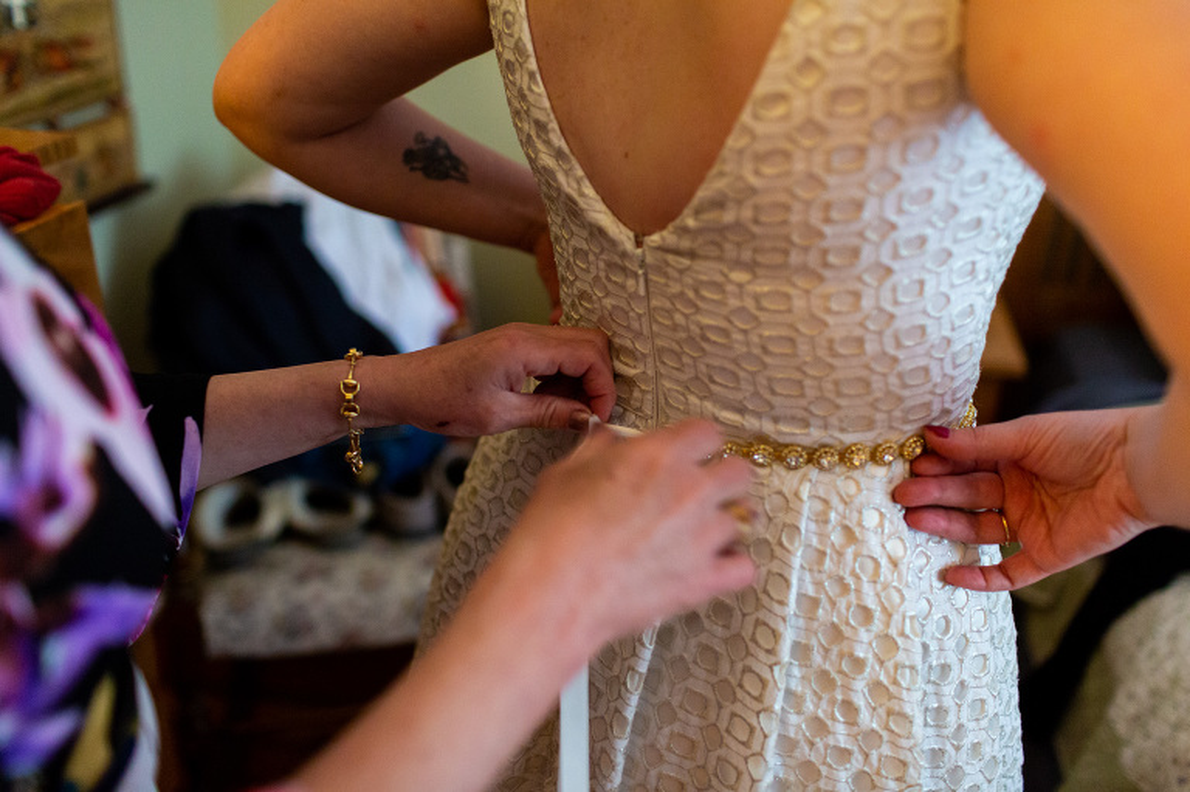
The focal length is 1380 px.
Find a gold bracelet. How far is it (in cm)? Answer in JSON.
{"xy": [352, 411], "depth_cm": 79.9}
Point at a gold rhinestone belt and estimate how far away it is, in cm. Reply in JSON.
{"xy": [832, 453], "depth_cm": 69.1}
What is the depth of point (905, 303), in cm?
65.0
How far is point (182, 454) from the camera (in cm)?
74.5
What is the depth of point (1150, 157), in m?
0.535
